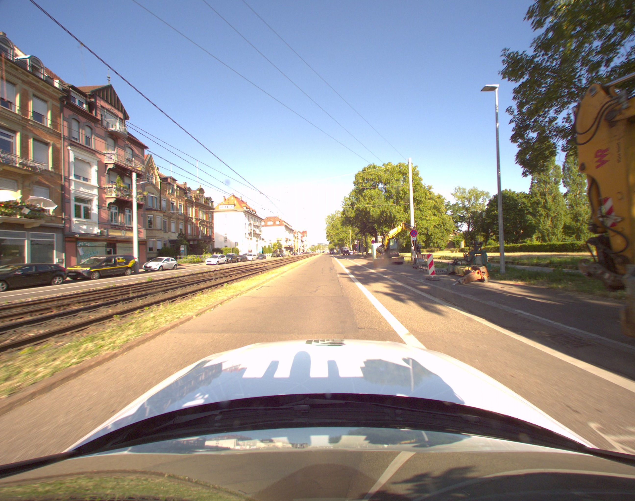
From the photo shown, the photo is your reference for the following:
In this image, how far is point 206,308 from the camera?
6229mm

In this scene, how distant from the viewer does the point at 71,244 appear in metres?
20.9

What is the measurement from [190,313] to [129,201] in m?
27.8

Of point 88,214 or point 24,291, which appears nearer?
point 24,291

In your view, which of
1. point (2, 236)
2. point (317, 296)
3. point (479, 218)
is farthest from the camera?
point (479, 218)

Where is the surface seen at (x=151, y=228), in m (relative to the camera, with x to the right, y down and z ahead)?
(-30.36, -3.66, 42.36)

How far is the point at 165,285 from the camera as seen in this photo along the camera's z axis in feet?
38.8

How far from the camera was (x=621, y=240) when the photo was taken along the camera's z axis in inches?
174

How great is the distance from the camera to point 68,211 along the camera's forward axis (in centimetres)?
2078

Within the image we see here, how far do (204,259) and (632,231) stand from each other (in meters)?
47.5

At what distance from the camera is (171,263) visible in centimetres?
2743

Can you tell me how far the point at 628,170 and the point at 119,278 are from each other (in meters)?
27.1

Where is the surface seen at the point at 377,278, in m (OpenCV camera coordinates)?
(3.08, 1.63, 13.09)

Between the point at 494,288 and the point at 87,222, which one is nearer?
the point at 494,288

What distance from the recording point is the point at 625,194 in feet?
14.3

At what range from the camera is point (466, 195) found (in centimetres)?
7593

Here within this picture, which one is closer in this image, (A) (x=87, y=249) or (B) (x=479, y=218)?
(A) (x=87, y=249)

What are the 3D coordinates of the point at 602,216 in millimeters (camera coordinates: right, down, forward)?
(5547, -644, 4702)

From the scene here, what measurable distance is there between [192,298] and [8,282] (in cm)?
1350

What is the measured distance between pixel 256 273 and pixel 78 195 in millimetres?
19115

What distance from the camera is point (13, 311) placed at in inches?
274

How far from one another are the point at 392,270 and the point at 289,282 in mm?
8610

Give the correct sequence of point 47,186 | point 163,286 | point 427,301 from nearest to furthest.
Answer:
point 427,301 < point 163,286 < point 47,186
